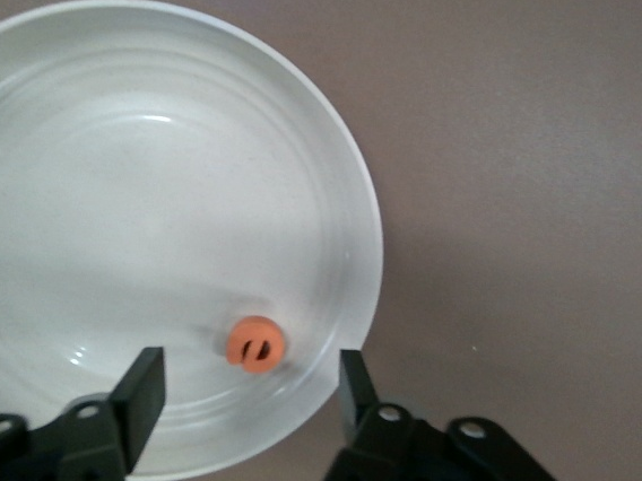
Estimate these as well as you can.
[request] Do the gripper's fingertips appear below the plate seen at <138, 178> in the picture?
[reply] yes
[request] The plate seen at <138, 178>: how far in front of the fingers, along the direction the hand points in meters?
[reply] 0.031 m
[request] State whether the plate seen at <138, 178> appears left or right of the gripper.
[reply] left
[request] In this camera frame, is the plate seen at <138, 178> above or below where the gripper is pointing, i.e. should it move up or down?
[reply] up
